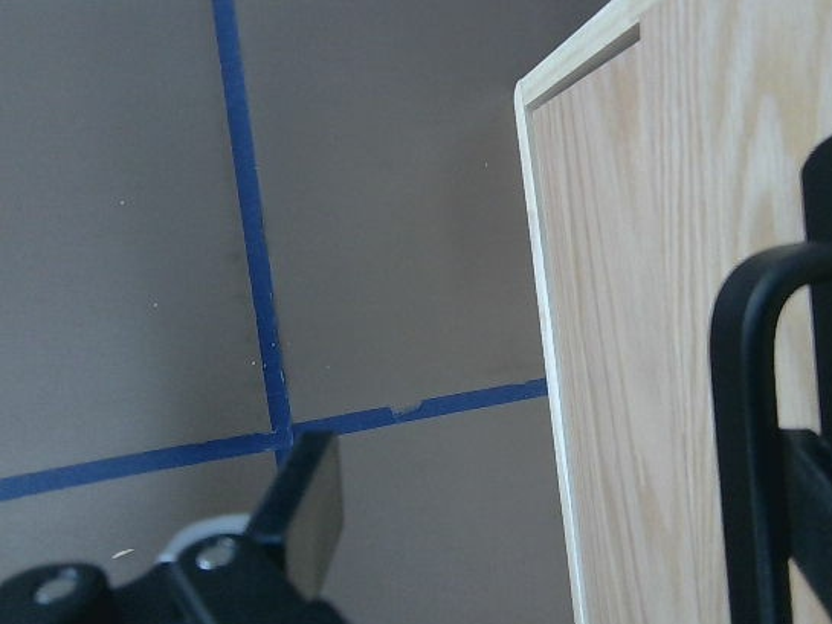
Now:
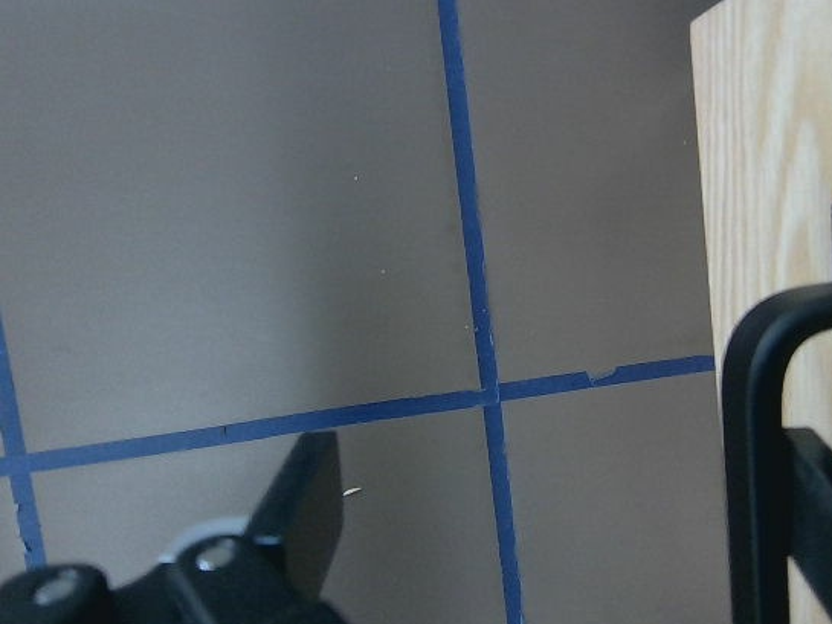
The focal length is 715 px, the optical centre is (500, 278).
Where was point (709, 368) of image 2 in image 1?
[525, 396]
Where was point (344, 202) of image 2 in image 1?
[108, 228]
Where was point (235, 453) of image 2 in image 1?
out of view
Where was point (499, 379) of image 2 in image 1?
[293, 419]
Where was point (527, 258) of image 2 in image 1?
[321, 287]
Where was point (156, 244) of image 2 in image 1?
out of view
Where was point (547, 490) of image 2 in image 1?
[350, 538]
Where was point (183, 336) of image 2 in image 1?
out of view
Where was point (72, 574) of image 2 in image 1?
on the gripper
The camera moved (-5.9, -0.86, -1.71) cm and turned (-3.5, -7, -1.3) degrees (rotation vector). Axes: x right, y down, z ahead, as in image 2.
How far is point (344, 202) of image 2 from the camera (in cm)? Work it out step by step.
In image 1: (108, 228)
Lens distortion: small
Corrected for the turn = (108, 228) rotated by (3.5, 7, 1.3) degrees = (215, 180)
Shift in x = 215 - 344 = -129 px
Pixels from centre = 215 - 500 = -285 px
Depth = (focal length * move right - pixels from centre * move ahead) / shift = (715 * (-5.9) - (-285) * (-1.71)) / (-129) = (-4218.5 - 487.35) / (-129) = -4705.85 / (-129) = 36.5 cm
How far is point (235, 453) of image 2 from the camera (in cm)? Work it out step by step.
In image 1: out of view, so can't triangulate
Depth: about 36.9 cm
